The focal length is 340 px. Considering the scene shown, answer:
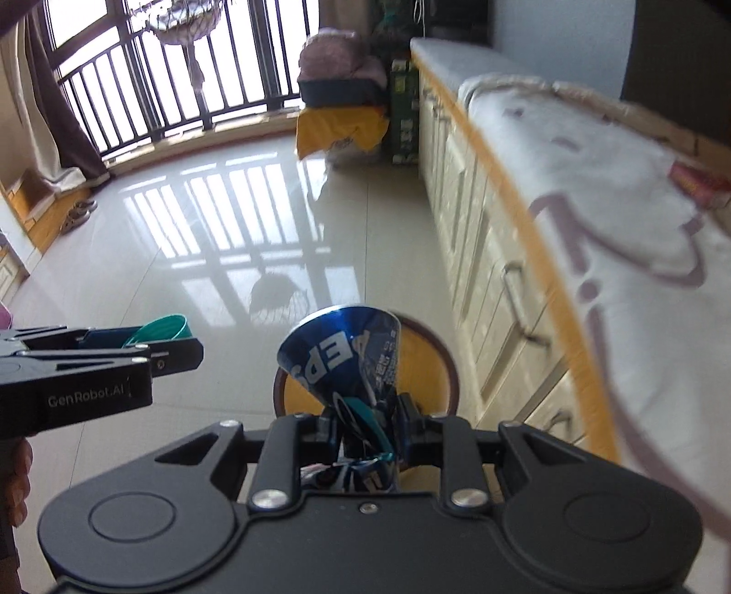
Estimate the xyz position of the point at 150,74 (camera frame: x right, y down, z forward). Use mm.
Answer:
(-1309, -1433, 1282)

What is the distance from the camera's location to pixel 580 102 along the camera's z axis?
11.81 inches

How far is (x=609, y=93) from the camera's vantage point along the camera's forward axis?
326 mm

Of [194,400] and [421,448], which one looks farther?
[194,400]

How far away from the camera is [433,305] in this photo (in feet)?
2.769

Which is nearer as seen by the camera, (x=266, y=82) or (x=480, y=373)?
(x=480, y=373)

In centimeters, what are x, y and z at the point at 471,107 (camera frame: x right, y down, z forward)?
(11.0, -23.5, 31.7)

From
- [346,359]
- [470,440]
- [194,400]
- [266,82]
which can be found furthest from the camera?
[266,82]

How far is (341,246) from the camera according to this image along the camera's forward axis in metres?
1.004

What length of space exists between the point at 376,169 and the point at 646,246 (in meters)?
1.282

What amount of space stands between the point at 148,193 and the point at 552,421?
1.938m

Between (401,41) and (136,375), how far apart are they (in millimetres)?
1582

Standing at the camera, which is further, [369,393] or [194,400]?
[194,400]

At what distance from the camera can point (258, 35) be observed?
1243 millimetres

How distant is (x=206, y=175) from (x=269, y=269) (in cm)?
91.1

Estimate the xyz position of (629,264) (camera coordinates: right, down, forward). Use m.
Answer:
(0.139, -0.029, 0.145)

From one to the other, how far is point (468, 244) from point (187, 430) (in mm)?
709

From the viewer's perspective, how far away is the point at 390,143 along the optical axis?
1250 mm

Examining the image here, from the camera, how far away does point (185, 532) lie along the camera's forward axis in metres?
0.042

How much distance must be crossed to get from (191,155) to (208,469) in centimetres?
216.8

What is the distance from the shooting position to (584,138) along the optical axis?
0.245 meters

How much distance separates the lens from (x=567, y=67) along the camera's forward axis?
409 mm

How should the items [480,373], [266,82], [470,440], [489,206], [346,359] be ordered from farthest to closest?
[266,82], [480,373], [489,206], [346,359], [470,440]
